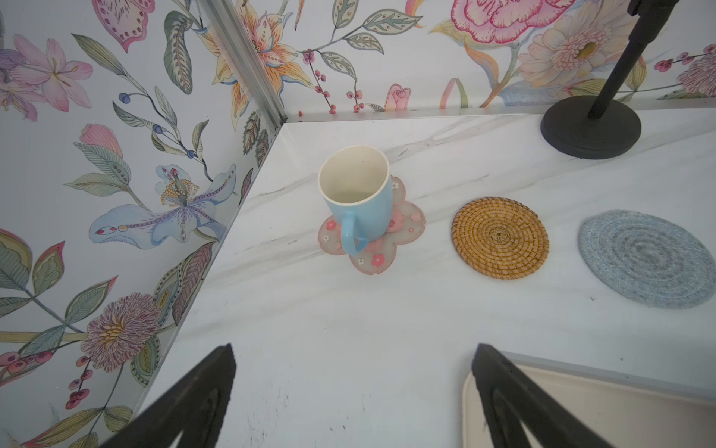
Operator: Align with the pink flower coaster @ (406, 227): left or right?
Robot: right
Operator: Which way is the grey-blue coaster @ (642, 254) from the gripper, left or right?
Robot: right
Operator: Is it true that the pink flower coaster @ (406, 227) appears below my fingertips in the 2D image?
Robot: no
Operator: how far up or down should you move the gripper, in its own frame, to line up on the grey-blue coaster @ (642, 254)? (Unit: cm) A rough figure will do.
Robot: 6 cm down
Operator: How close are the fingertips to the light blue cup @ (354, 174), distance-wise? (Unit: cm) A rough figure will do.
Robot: ~25 cm
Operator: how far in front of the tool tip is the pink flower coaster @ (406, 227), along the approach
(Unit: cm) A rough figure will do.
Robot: ~25 cm
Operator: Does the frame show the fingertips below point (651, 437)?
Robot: no
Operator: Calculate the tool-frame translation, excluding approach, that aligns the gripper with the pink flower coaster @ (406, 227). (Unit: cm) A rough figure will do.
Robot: 8 cm to the right, 8 cm down
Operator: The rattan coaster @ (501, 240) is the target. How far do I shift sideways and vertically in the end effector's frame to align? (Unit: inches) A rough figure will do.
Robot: 7 in to the right, 3 in down
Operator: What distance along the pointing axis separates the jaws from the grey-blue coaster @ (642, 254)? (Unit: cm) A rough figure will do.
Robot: ~16 cm
